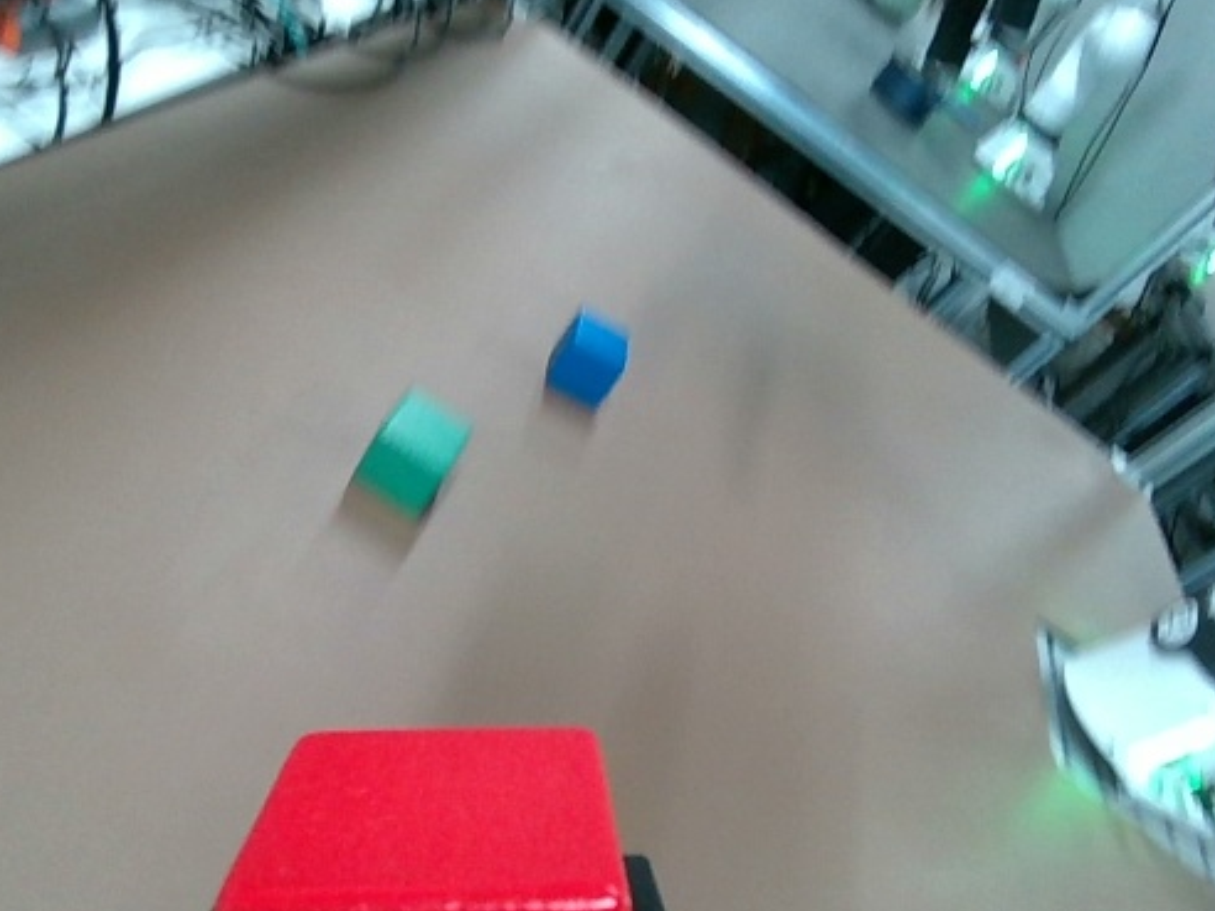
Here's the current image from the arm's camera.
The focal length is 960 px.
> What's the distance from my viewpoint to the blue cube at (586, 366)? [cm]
approximately 76.5 cm
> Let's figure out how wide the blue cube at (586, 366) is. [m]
approximately 0.055 m
